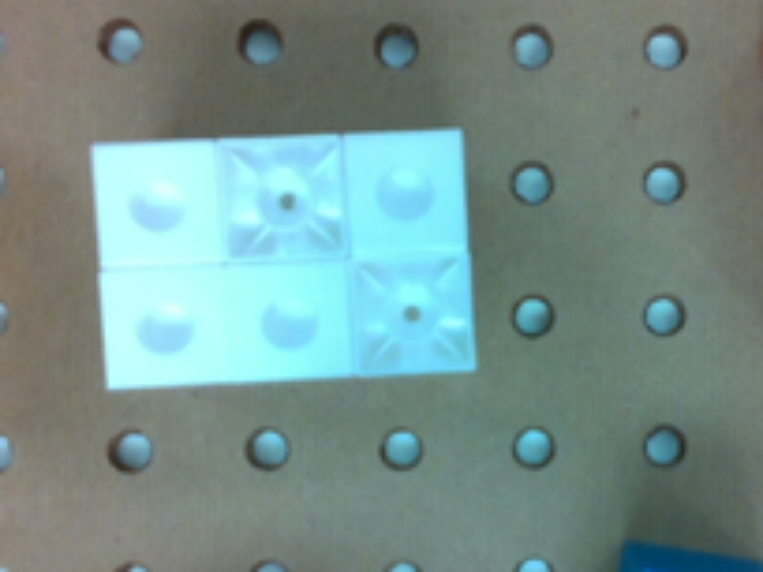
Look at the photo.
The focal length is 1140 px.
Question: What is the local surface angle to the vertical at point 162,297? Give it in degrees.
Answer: 87 deg

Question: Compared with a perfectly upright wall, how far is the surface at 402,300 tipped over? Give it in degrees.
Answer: 86 deg

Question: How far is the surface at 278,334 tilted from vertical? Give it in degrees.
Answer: 85 deg

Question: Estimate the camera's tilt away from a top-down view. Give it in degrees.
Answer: 4 deg

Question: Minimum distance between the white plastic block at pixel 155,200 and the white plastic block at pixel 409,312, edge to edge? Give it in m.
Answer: 0.021 m

